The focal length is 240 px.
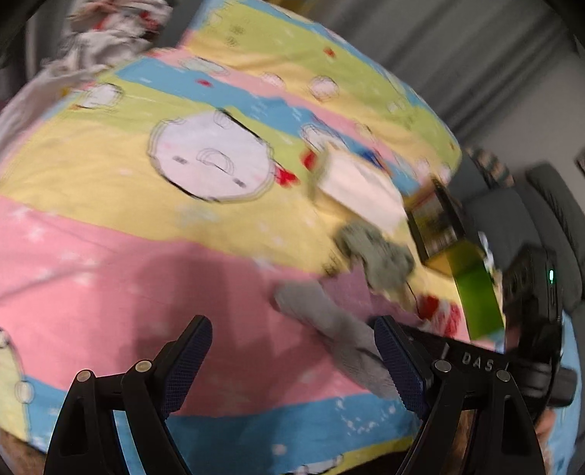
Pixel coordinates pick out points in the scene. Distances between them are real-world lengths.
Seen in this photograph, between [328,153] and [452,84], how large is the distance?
4.070 ft

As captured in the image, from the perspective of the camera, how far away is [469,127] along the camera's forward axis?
104.6 centimetres

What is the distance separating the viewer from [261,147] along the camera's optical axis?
28.6 centimetres

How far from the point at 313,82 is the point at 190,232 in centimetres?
52.7

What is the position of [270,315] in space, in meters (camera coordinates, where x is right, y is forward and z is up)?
(-0.016, 0.166, -0.057)

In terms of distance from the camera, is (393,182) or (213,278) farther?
(393,182)

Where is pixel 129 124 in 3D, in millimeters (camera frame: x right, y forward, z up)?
(-176, 189, 127)

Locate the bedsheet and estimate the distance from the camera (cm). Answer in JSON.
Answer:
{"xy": [105, 267], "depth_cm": 11.8}

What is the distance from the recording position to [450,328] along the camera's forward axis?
0.710ft

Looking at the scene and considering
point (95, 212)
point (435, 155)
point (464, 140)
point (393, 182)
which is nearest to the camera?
point (95, 212)

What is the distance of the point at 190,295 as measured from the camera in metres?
0.144

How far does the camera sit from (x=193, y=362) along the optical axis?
0.082 meters

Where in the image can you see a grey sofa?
(558,221)

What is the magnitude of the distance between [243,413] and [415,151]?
79.1cm

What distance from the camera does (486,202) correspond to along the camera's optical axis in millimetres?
773

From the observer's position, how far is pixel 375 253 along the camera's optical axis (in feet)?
0.720

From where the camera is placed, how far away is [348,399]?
0.489 ft

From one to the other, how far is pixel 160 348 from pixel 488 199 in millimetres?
1177

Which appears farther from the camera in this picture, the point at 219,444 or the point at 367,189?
the point at 367,189
